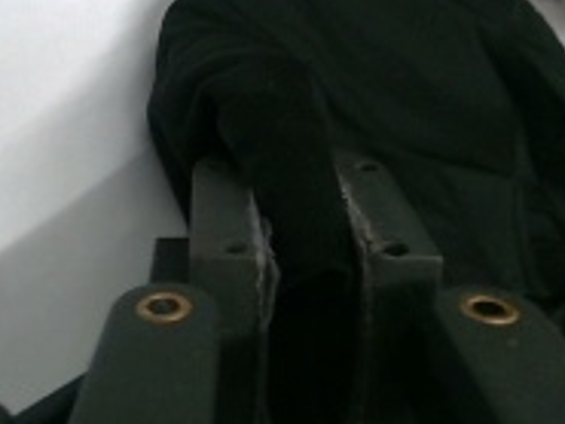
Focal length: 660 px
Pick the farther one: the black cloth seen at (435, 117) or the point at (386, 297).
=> black cloth seen at (435, 117)
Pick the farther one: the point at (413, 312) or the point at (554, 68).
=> point at (554, 68)
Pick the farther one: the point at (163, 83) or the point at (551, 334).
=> point at (163, 83)
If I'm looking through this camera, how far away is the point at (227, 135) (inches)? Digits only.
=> 3.8
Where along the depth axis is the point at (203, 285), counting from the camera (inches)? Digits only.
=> 3.1
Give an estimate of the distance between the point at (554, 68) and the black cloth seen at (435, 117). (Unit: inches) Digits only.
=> 2.4
